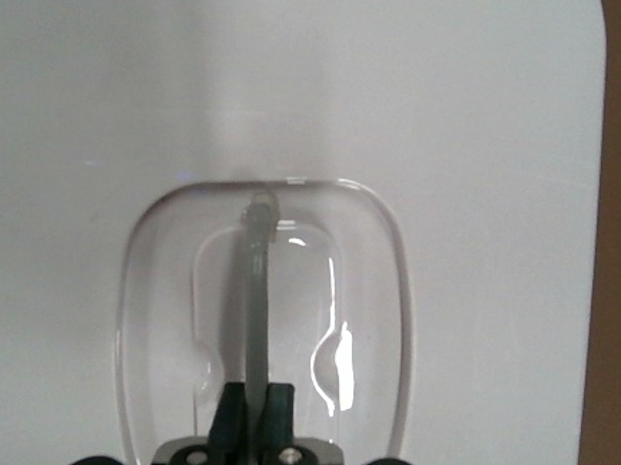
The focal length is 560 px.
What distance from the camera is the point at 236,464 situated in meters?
0.130

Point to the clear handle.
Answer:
[256, 308]

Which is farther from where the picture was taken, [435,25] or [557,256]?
[557,256]

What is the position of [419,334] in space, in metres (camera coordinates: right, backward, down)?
(0.038, -0.193, 0.035)

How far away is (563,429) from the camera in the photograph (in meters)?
0.210

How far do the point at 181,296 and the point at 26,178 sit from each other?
6.0 centimetres

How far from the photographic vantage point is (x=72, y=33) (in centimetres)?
15.7

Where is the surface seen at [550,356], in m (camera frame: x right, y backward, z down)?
(0.087, -0.203, 0.045)

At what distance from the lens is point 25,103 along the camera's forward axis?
15.8cm

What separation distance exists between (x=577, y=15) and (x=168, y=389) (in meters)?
0.184

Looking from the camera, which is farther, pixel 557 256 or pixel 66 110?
pixel 557 256

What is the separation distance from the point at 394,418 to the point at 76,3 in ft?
0.556

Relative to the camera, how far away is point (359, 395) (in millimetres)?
197

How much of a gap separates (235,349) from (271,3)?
0.368 ft

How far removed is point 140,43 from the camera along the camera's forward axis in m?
0.161

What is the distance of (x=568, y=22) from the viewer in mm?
184

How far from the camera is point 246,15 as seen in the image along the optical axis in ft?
0.540
